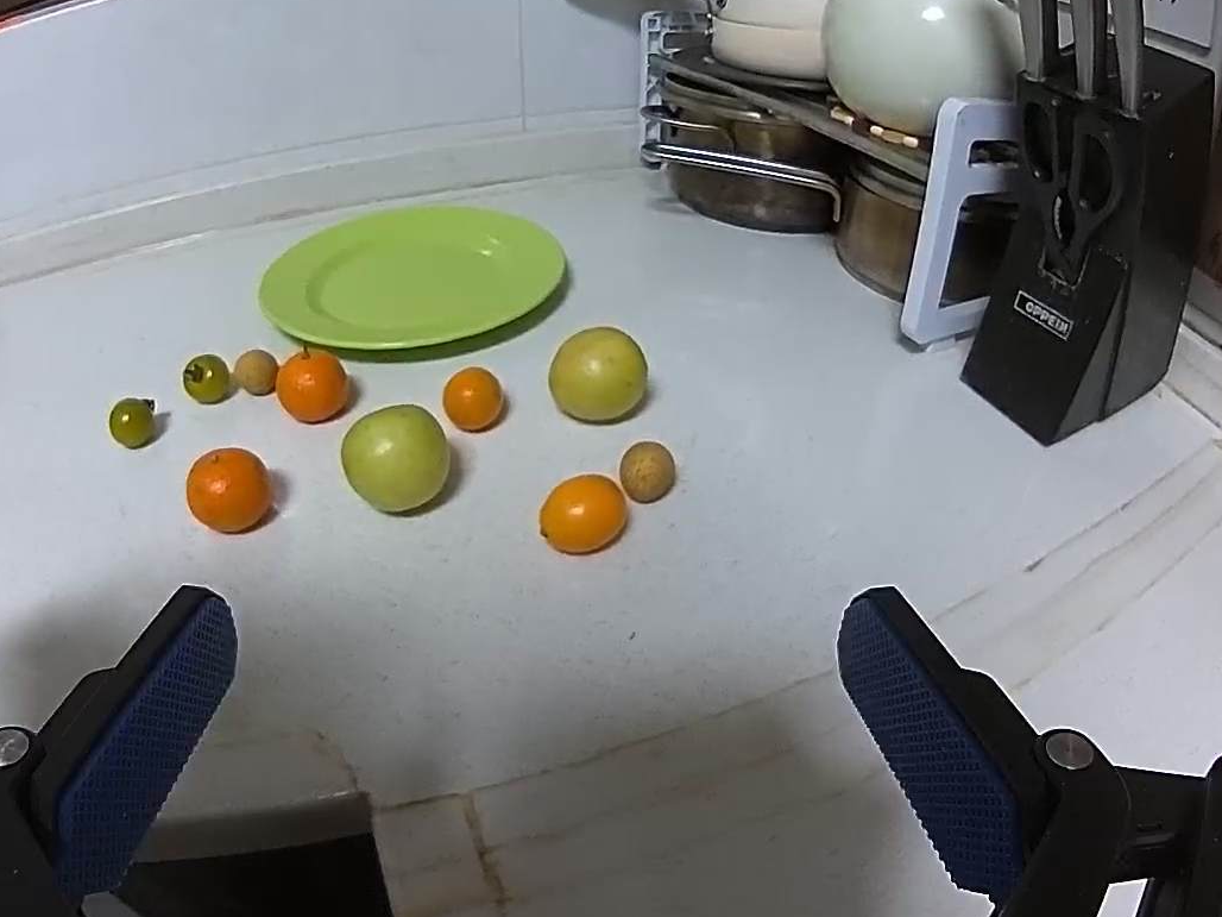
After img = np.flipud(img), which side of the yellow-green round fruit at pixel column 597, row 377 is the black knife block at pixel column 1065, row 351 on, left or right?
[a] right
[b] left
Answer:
a
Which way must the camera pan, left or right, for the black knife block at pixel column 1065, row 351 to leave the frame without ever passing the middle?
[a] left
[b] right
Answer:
a
